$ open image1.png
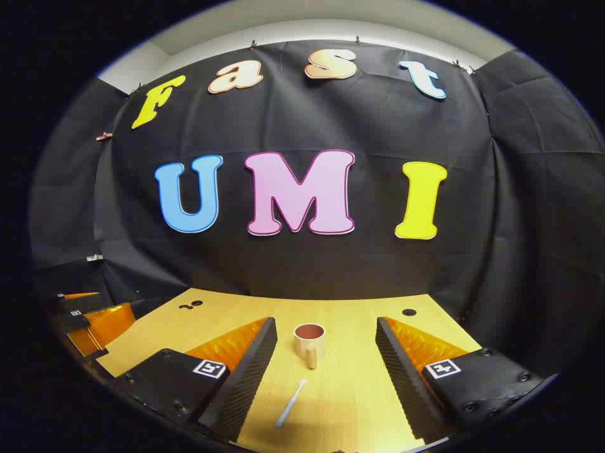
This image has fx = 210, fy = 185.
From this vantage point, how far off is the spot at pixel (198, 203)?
675 mm
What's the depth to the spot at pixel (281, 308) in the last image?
690 mm
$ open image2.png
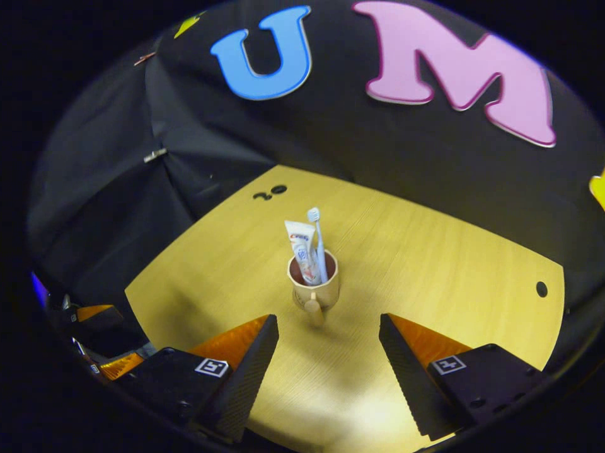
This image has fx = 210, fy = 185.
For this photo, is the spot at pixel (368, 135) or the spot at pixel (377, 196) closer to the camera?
the spot at pixel (368, 135)
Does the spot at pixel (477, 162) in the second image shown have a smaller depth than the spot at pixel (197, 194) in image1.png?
yes
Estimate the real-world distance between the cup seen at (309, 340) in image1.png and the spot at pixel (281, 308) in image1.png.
332 mm
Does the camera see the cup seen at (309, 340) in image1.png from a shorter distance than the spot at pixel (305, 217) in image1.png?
yes
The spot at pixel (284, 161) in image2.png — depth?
667 mm
